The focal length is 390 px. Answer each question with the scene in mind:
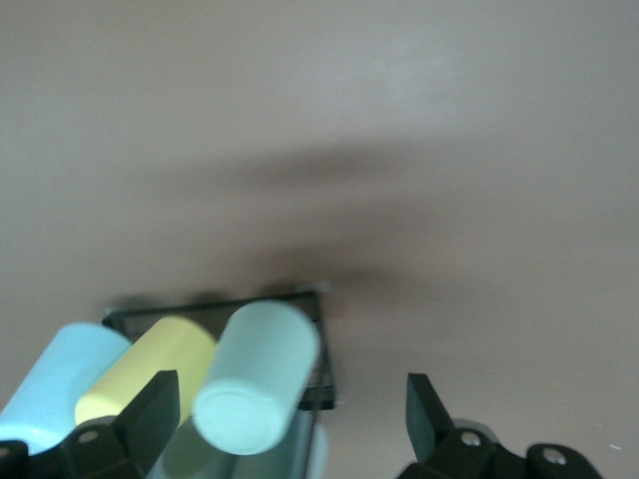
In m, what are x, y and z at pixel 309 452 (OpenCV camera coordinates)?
(-0.010, 0.158, 0.287)

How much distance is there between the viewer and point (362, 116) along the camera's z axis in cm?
32.3

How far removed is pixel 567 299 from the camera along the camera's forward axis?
356 mm

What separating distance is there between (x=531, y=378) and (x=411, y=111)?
288mm

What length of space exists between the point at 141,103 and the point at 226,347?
0.752 feet

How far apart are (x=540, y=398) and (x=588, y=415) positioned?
0.053m

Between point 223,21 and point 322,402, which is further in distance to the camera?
point 322,402

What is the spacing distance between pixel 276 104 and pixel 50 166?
22.5 cm

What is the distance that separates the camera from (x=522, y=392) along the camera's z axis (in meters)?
0.390

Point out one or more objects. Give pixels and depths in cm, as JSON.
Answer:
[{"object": "green cup", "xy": [258, 377], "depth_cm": 23.3}]

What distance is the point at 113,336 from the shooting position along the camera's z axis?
1.000ft

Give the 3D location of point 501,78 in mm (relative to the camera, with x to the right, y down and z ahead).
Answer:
(143, -130, 305)

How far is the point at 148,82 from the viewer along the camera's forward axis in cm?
33.0

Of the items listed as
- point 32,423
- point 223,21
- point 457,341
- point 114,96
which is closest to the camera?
point 32,423

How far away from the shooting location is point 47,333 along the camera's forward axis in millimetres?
420

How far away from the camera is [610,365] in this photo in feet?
1.221

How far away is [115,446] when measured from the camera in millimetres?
104

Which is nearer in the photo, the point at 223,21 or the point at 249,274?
the point at 223,21
